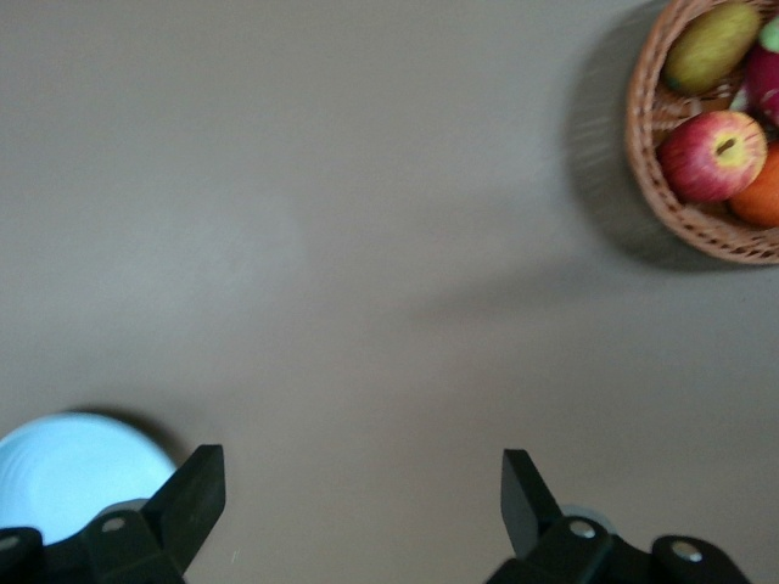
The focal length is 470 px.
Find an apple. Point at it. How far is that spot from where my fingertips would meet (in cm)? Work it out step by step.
Where the fingertips would meet: at (363, 475), depth: about 16.4 cm
Apple: at (710, 158), depth: about 35.9 cm
Forward = object depth - fingertip depth = 35.9 - 16.4 = 19.5 cm
Right of the fingertips: about 25.3 cm
Down from the fingertips: about -16.9 cm
Total distance = sqrt(forward^2 + right^2 + down^2) = sqrt(19.5^2 + 25.3^2 + (-16.9)^2) = 36.1 cm
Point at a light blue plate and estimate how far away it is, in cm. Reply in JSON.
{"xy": [68, 465], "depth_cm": 44.3}
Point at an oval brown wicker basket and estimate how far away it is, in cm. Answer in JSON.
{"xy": [723, 242], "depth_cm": 37.8}
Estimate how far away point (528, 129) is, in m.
0.423
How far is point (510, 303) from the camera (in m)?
0.443
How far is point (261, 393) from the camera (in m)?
0.447
